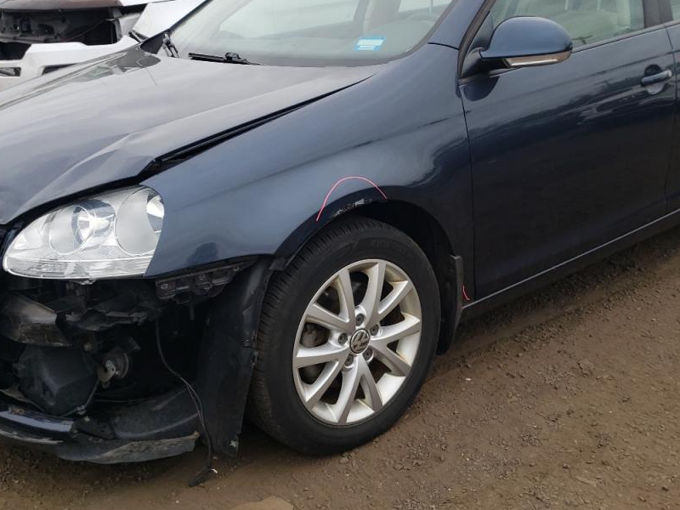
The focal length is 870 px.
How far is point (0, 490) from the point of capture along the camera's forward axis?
2.81m

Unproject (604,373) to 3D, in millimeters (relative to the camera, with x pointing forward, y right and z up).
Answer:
(3387, 1032, -460)

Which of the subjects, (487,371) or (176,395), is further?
(487,371)

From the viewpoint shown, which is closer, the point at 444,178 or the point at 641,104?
the point at 444,178

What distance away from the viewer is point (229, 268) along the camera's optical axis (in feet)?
8.12

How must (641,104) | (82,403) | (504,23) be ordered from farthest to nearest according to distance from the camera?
1. (641,104)
2. (504,23)
3. (82,403)

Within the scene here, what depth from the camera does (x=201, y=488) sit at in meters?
2.79

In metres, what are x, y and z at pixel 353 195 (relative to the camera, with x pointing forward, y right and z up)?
(2.68, 0.04, 0.19)

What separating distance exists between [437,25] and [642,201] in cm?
132

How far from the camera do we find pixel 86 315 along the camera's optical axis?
241 centimetres

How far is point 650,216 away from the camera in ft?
12.6

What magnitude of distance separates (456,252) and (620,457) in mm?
861

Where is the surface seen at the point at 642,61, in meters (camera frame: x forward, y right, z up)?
(3.56, 1.27, 0.81)

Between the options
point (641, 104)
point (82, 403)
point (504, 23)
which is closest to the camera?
point (82, 403)

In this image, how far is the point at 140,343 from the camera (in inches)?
102

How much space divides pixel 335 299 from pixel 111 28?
516 cm

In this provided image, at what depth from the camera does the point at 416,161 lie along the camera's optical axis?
2850 mm

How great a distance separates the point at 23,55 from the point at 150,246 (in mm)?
5971

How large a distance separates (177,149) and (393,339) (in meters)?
0.95

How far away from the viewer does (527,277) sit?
11.0 ft

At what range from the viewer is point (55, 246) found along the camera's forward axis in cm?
243

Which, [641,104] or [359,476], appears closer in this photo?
[359,476]

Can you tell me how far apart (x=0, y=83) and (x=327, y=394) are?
5809mm
